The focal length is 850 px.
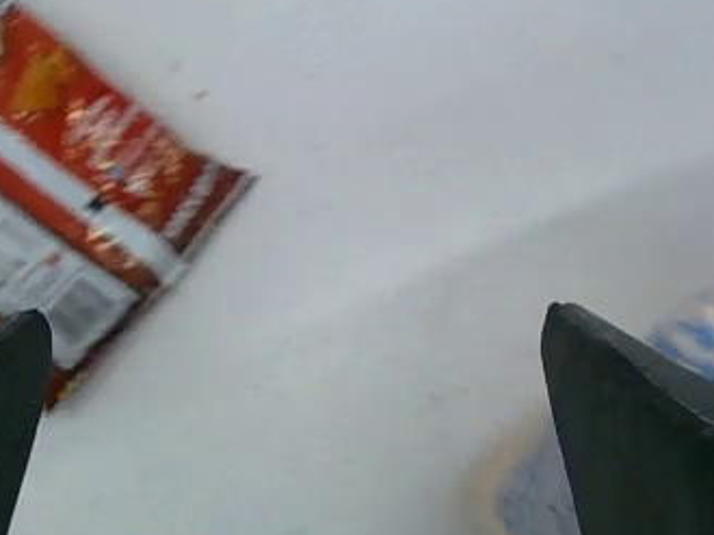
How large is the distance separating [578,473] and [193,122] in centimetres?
40.7

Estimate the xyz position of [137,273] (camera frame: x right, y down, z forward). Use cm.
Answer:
(-11.8, 0.3, 45.2)

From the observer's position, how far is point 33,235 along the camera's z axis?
44.0 centimetres

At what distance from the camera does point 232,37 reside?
1.686 feet

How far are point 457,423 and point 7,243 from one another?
0.259m

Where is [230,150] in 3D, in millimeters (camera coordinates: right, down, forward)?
(-76, -70, 498)

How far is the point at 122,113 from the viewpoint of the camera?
1.497 ft

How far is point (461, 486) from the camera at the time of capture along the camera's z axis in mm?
466

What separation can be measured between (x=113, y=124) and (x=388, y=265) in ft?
0.568

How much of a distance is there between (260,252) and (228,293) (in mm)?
30

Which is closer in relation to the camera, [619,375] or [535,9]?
[619,375]

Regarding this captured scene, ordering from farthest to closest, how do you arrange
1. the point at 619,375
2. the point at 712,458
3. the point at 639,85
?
the point at 639,85
the point at 619,375
the point at 712,458

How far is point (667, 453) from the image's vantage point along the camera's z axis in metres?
0.098

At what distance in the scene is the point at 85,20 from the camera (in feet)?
1.672

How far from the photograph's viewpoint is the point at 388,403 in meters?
0.472

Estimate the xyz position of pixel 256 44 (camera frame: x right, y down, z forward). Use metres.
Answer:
(-0.063, -0.139, 0.514)

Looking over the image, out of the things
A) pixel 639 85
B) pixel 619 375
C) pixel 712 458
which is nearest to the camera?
pixel 712 458

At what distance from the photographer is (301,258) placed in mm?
488

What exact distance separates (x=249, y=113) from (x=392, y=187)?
97mm

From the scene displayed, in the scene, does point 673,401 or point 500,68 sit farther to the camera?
point 500,68

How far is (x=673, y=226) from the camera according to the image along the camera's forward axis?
507mm

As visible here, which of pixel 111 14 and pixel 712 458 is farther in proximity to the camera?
pixel 111 14

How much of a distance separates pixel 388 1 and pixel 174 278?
8.71 inches
